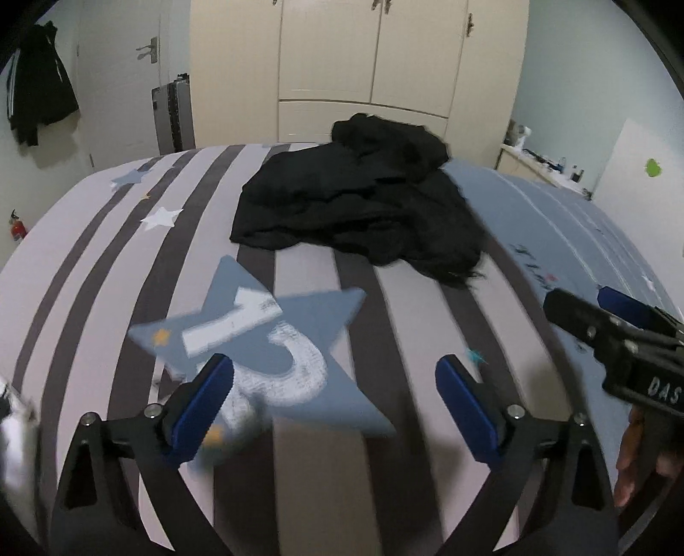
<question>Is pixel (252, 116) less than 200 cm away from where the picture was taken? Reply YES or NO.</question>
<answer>YES</answer>
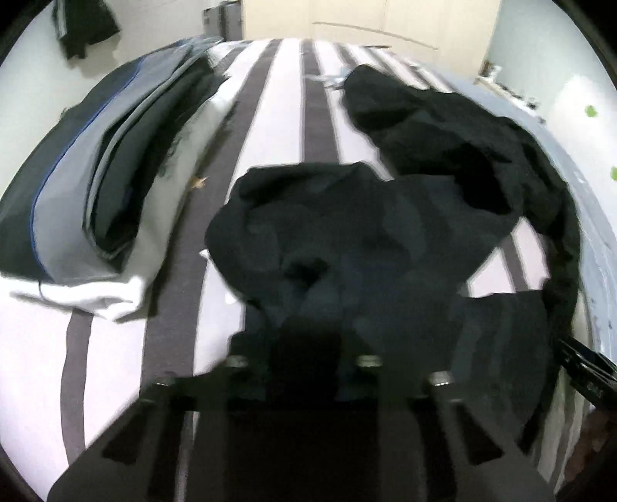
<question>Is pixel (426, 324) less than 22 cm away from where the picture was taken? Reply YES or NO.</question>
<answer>YES</answer>
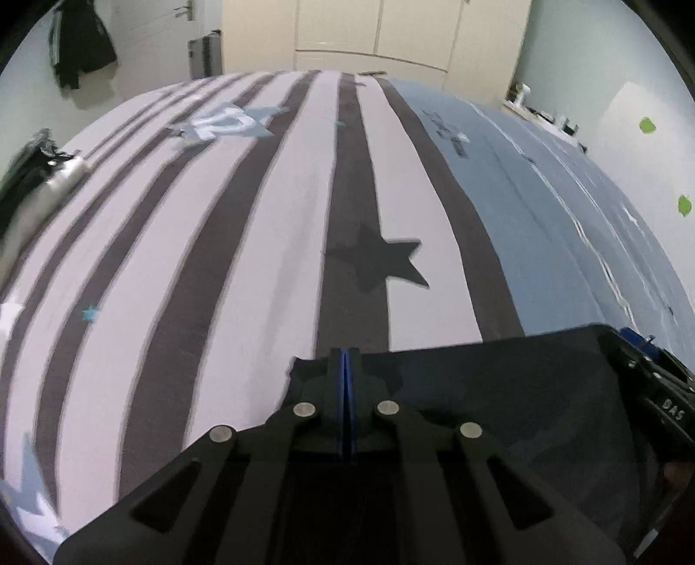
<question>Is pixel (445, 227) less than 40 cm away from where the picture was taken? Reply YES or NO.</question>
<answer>YES</answer>
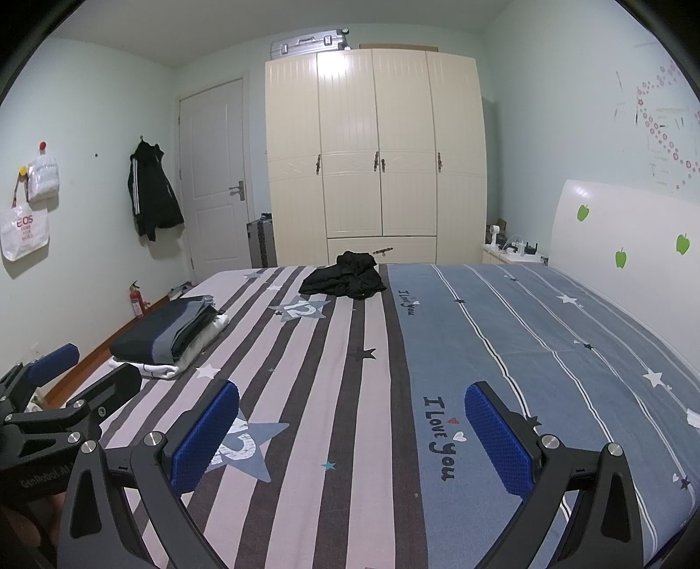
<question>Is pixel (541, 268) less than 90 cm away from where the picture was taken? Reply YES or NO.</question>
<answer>NO</answer>
